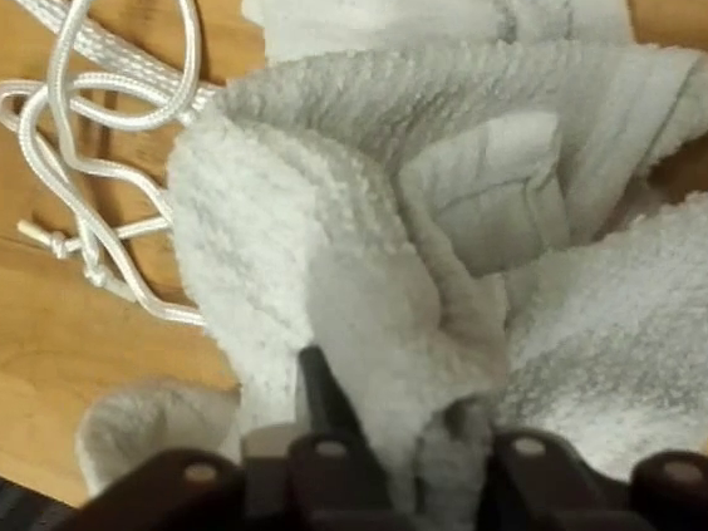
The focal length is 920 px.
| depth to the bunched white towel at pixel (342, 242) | 17 cm |
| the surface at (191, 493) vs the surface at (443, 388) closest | The surface at (191, 493) |
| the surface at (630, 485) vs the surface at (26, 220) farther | The surface at (26, 220) |
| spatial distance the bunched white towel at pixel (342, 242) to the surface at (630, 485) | 6 cm |
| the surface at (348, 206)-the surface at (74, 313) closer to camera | The surface at (348, 206) |
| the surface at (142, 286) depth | 40 cm |
